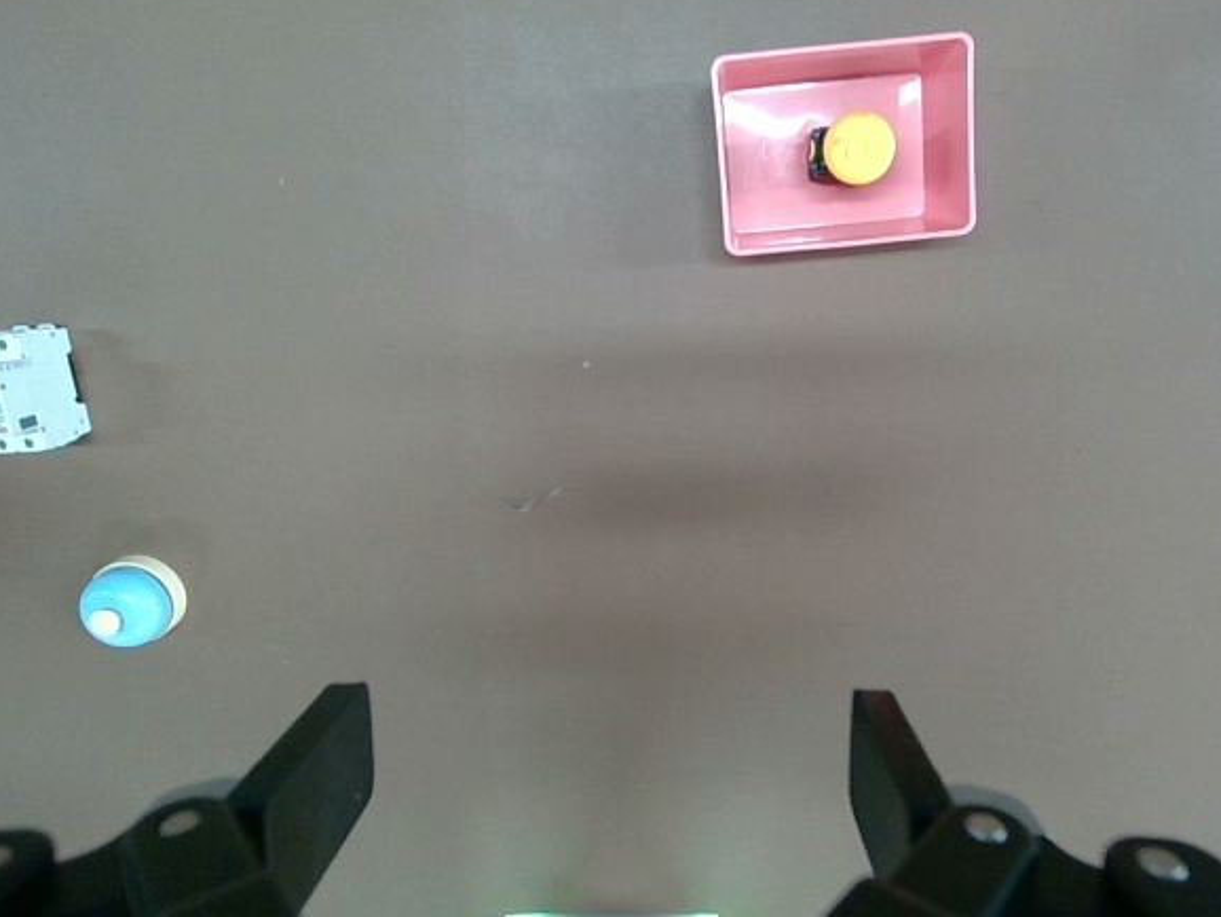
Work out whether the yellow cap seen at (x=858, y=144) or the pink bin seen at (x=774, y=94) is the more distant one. The pink bin
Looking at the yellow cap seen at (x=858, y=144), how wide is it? 3.9 cm
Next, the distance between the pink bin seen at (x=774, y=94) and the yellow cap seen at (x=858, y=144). 9.4 cm
